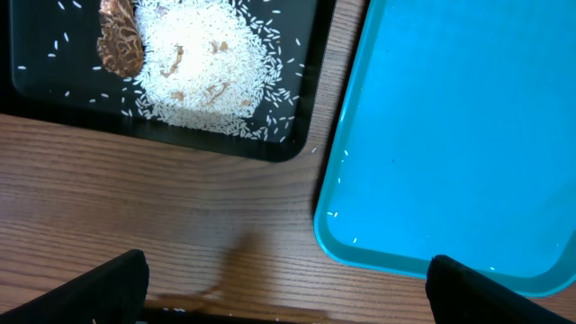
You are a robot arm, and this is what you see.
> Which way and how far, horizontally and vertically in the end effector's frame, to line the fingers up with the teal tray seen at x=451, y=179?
right by 0.165 m; down by 0.073 m
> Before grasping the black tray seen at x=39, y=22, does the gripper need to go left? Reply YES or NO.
YES
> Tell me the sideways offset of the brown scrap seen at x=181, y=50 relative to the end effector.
left by 0.091 m
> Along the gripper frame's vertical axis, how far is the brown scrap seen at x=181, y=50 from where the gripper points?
up by 0.049 m
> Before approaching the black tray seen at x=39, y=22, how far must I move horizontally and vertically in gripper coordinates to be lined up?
left by 0.208 m; up by 0.071 m
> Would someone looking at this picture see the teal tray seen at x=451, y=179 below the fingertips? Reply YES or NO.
NO
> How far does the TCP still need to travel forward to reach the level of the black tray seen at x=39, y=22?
around 0.198 m
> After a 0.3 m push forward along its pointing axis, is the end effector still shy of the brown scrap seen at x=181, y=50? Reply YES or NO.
NO
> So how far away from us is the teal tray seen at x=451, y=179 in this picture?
around 0.295 m
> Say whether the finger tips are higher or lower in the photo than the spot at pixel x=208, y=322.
higher
